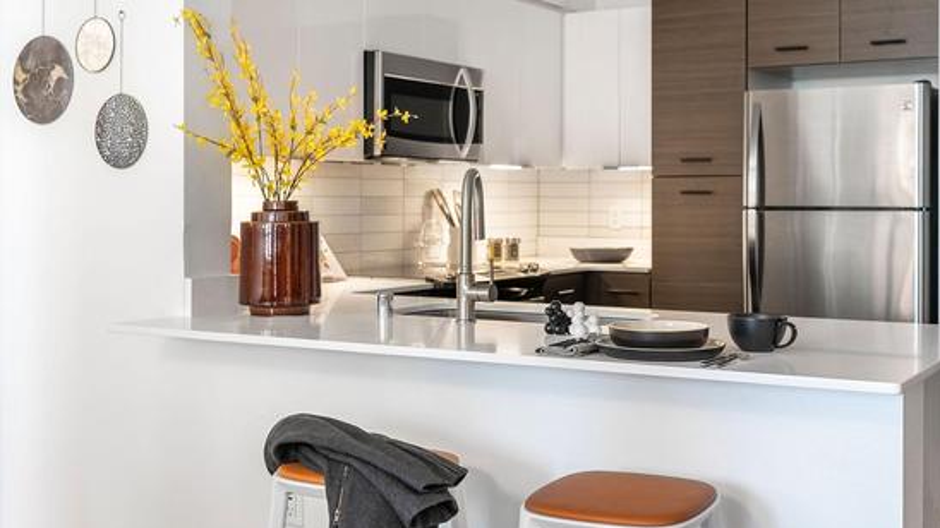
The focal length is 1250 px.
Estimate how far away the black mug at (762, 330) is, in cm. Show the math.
Endpoints: (729, 332), (798, 332)
Actual span ≈ 14.6 cm
Span in the image = 798 - 729 = 69 px
Distance from the camera = focal length * actual span / span in the image = 1250 * 14.6 / 69 = 264.5 cm
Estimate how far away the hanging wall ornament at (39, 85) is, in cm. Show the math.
Endpoints: (43, 34), (43, 124)
Actual span ≈ 25.6 cm
Span in the image = 124 - 34 = 90 px
Distance from the camera = focal length * actual span / span in the image = 1250 * 25.6 / 90 = 355.6 cm
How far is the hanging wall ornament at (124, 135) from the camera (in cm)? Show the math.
Endpoints: (121, 92), (121, 169)
Actual span ≈ 21.2 cm
Span in the image = 169 - 92 = 77 px
Distance from the camera = focal length * actual span / span in the image = 1250 * 21.2 / 77 = 344.2 cm
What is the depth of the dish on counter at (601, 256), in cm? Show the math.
Endpoints: (570, 251), (633, 250)
Actual span ≈ 31.3 cm
Span in the image = sqrt((633 - 570)^2 + (251 - 250)^2) = 63 px
Distance from the camera = focal length * actual span / span in the image = 1250 * 31.3 / 63 = 621.0 cm
